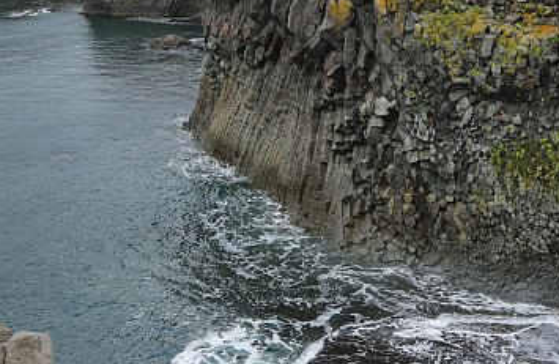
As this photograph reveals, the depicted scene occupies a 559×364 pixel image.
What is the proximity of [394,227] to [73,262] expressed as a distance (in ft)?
50.7

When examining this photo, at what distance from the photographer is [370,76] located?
44.1 metres

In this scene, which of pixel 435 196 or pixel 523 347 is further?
pixel 435 196

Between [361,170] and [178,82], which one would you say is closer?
[361,170]

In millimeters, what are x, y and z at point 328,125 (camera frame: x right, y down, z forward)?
(2551, -2967, 46554)

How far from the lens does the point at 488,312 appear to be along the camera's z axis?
36.4 metres

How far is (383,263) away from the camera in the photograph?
4121 centimetres

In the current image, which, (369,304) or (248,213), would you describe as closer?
(369,304)

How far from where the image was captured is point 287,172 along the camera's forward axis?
1932 inches

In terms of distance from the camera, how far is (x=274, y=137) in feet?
168

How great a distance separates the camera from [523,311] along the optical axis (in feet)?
119

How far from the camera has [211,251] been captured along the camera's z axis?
140 feet

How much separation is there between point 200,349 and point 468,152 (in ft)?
49.1

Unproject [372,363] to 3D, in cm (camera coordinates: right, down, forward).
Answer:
(347, 679, 3254)

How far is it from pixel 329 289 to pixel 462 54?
11.8m

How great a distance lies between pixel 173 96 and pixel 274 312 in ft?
125

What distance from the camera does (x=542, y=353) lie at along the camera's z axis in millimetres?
32883

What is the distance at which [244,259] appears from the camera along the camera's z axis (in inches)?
1651

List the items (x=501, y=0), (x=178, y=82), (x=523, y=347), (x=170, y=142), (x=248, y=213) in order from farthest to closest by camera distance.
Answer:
(x=178, y=82) → (x=170, y=142) → (x=248, y=213) → (x=501, y=0) → (x=523, y=347)

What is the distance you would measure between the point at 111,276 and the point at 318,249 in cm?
1025

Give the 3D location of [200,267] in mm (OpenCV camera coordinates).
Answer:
(-3745, 4040, 41109)

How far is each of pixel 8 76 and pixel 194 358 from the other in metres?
52.9

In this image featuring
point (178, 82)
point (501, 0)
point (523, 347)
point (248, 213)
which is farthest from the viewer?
point (178, 82)
